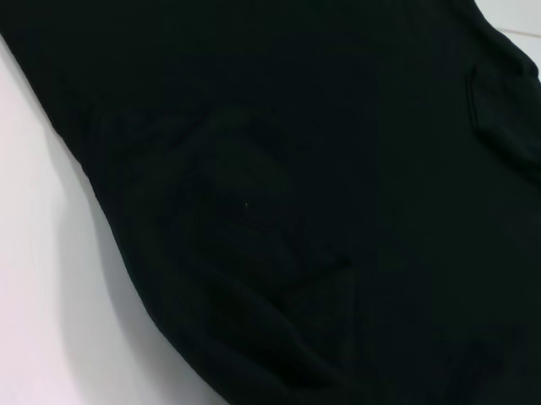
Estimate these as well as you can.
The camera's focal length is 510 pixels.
Question: Hey, which is nearer the camera, the shirt located at x=296, y=194 or point x=193, y=310?
Answer: Point x=193, y=310.

Question: What depth would a depth sensor at the camera report for point x=24, y=126?
Answer: About 24.0 centimetres.

Question: How far are the shirt located at x=296, y=194 and point x=298, y=167 from each other?
Answer: About 2.2 centimetres.

Question: Tell me the distance from the viewpoint to point x=33, y=25.
Answer: About 26.9 centimetres.

